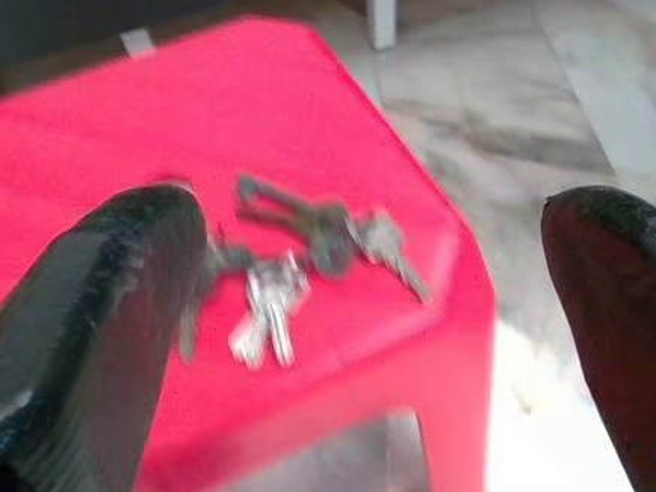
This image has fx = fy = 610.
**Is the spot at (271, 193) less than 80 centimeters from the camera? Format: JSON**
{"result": true}

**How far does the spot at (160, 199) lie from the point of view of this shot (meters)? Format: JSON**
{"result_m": 0.087}

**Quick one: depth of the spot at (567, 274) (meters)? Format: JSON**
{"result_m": 0.093}

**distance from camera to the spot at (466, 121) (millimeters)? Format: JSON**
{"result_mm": 955}

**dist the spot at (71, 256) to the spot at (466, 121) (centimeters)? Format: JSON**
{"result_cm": 94.1}

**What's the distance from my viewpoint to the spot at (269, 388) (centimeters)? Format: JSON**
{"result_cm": 26.4}

